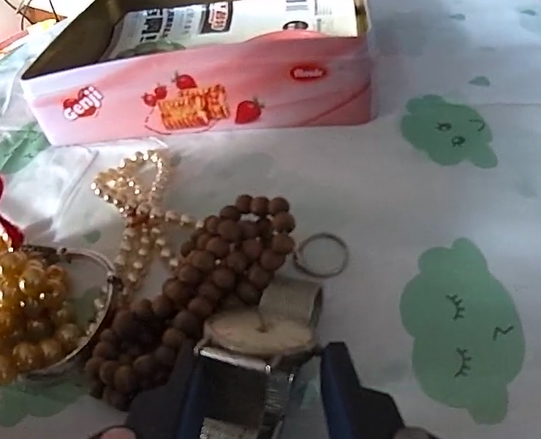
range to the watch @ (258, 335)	11.9 centimeters
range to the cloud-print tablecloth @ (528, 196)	16.9 centimeters
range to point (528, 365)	12.3 centimeters
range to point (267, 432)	11.2 centimeters
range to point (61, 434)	12.8 centimeters
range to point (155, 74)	20.8 centimeters
